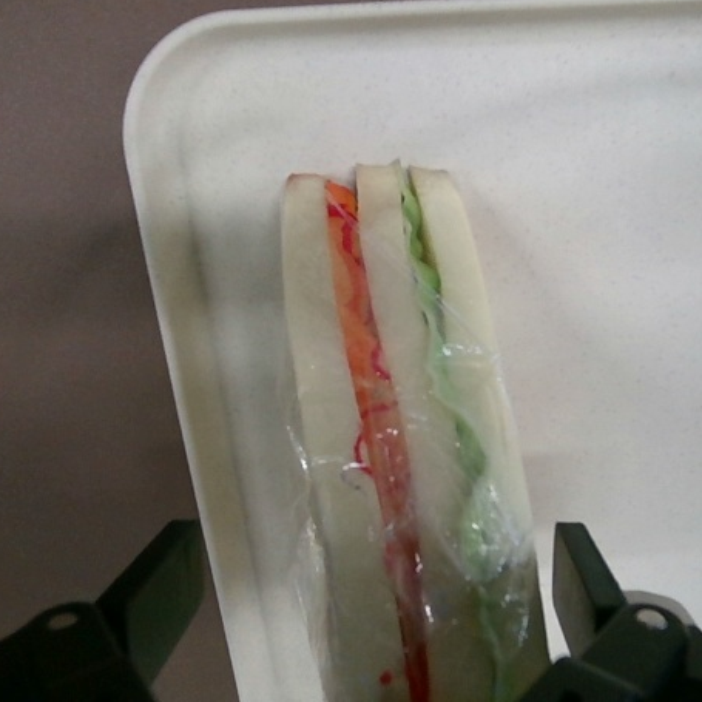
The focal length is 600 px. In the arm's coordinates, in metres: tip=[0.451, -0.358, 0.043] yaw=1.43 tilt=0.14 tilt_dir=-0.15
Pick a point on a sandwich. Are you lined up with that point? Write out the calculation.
Sandwich: pixel (428, 608)
Spot straight below the gripper: (382, 531)
Gap right in the image: about 0.012 m
Gap up in the image: about 0.006 m, ignoring height (the point only appears below the landing spot because of the viewpoint)
Image right, in the arm's axes = (cos(yaw), sin(yaw)) = (cos(1.43), sin(1.43)) = (0.140, 0.990)
Image up, in the arm's axes = (-sin(yaw), cos(yaw)) = (-0.990, 0.140)
Move = gap right * image right + gap up * image up = 0.012 * (0.140, 0.990) + 0.006 * (-0.990, 0.140) = (-0.004, 0.013) m
Target = tip + move = (0.451, -0.358) + (-0.004, 0.013) = (0.447, -0.345) m
Length of the move = sqrt((-0.004)^2 + 0.013^2) = 0.014 m
Lined up (within 0.02 m)? 0.014 < 0.02, so yes
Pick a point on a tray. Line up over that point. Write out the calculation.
Tray: pixel (681, 162)
Spot straight below the gripper: (382, 531)
Gap right in the image: about 0.086 m
Gap up in the image: about 0.095 m
Image right, in the arm's axes = (cos(yaw), sin(yaw)) = (cos(1.43), sin(1.43)) = (0.140, 0.990)
Image up, in the arm's axes = (-sin(yaw), cos(yaw)) = (-0.990, 0.140)
Move = gap right * image right + gap up * image up = 0.086 * (0.140, 0.990) + 0.095 * (-0.990, 0.140) = (-0.082, 0.098) m
Target = tip + move = (0.451, -0.358) + (-0.082, 0.098) = (0.369, -0.260) m
Length of the move = sqrt((-0.082)^2 + 0.098^2) = 0.128 m
Lined up to begin with (within 0.02 m)? 0.128 >= 0.02, so no
